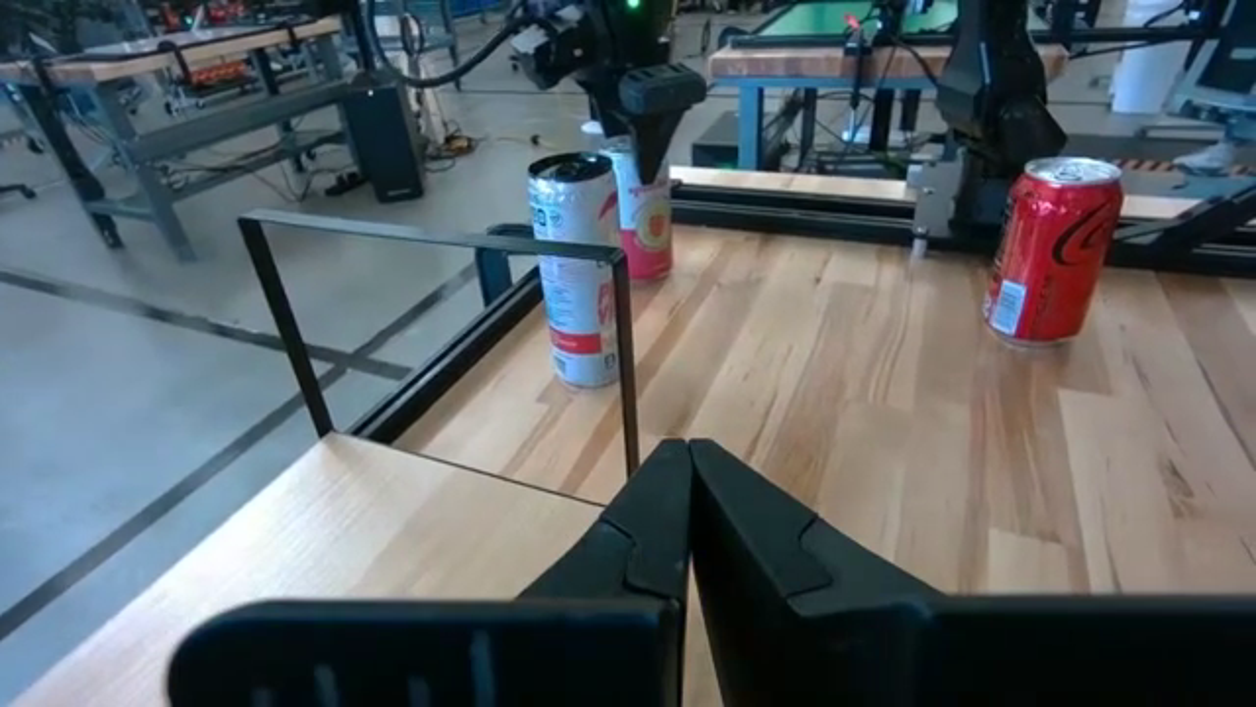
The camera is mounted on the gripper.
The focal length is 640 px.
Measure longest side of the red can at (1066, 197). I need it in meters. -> 0.128 m
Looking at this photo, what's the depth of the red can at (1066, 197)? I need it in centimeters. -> 40.3 cm
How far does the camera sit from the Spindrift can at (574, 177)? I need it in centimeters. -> 39.0 cm
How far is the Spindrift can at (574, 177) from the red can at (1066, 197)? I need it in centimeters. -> 31.4 cm
